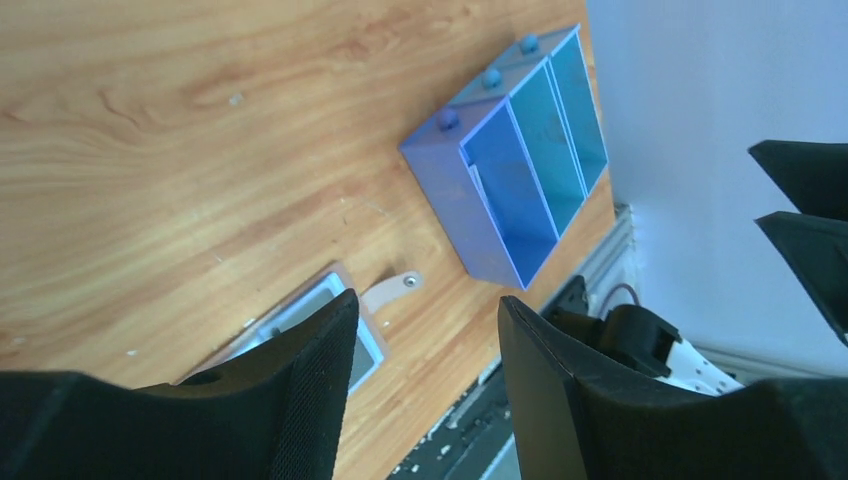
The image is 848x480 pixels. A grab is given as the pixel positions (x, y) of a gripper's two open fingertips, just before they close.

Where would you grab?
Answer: [[385, 254], [405, 309]]

